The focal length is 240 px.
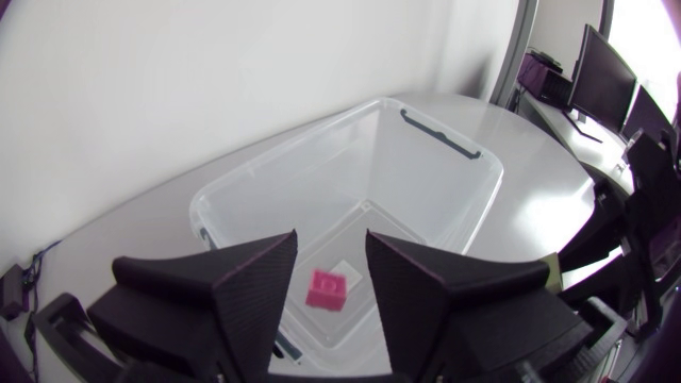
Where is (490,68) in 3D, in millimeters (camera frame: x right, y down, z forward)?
(952, -627, 1112)

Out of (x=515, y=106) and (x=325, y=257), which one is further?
(x=515, y=106)

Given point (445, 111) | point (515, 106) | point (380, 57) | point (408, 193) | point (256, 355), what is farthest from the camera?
point (515, 106)

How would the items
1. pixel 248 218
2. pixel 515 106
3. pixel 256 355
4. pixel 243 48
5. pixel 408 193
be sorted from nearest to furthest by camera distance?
pixel 256 355, pixel 248 218, pixel 408 193, pixel 243 48, pixel 515 106

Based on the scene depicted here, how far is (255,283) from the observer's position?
0.213 feet

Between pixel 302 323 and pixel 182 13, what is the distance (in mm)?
495

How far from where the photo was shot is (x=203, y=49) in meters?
0.337

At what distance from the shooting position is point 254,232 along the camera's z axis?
24.7 cm

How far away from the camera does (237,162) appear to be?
0.473 m

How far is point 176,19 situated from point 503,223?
0.690 m

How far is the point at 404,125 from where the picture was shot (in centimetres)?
31.2

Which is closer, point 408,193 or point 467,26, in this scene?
point 408,193

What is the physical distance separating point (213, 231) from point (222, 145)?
35.4 centimetres

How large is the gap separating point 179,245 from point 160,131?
21.7 cm

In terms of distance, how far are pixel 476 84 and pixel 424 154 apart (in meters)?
1.148

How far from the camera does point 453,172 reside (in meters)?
0.287

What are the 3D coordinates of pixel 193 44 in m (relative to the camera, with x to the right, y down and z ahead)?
(-0.233, -0.220, 0.318)

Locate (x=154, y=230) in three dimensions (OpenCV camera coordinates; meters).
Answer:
(-0.317, 0.102, 0.342)

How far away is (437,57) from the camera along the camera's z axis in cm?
75.2

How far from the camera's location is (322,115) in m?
0.614

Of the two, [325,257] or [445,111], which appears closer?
[325,257]

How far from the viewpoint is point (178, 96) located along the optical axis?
35.9 cm

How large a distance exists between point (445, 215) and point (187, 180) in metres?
0.474
